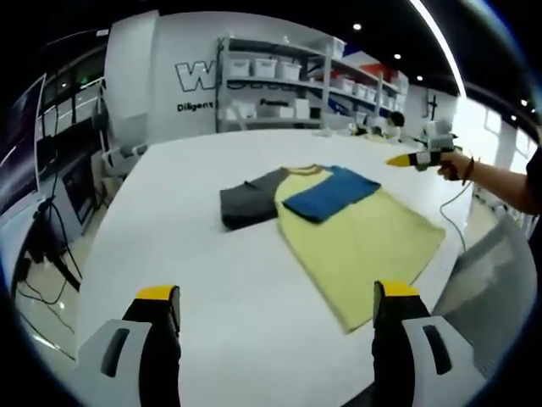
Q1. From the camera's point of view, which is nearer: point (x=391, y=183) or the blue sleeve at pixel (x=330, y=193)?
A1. the blue sleeve at pixel (x=330, y=193)

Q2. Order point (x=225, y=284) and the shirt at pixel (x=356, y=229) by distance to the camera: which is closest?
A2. point (x=225, y=284)

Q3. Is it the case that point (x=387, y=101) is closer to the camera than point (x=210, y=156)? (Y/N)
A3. N

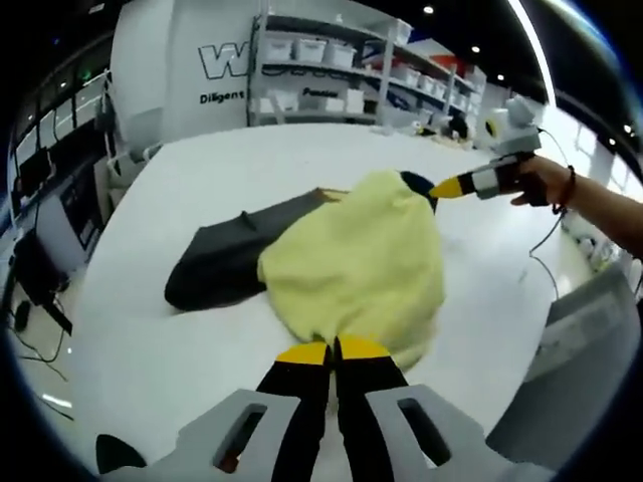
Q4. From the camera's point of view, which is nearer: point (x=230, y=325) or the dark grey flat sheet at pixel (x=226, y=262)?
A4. point (x=230, y=325)

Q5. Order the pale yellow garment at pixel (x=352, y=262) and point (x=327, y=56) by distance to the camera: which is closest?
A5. the pale yellow garment at pixel (x=352, y=262)

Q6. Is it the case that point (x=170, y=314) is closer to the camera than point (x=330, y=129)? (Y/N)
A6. Y

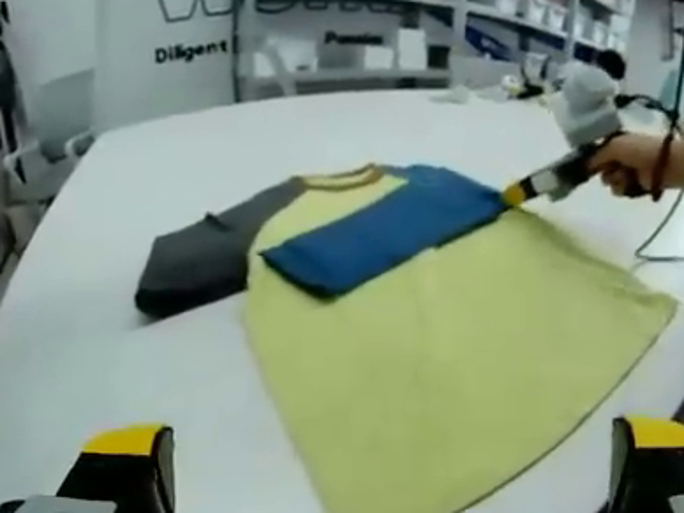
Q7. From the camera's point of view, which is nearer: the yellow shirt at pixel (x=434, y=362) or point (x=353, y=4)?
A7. the yellow shirt at pixel (x=434, y=362)

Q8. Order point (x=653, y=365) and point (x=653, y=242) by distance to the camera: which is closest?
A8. point (x=653, y=365)

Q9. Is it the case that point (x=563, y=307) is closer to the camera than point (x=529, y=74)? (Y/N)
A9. Y

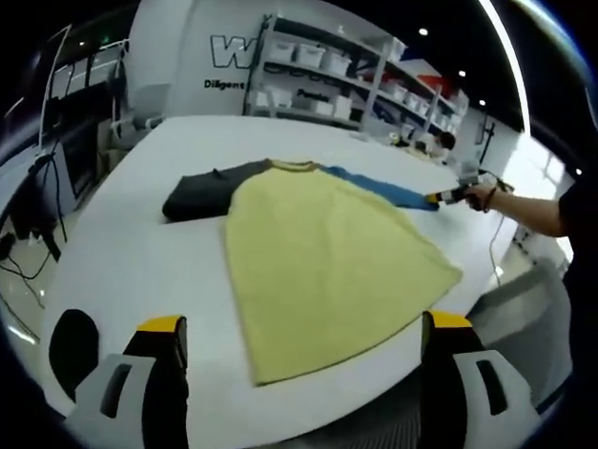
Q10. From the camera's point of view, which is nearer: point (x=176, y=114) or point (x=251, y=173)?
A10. point (x=251, y=173)

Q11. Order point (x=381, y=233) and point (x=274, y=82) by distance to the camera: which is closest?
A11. point (x=381, y=233)

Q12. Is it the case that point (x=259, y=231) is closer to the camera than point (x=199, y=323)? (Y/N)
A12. N

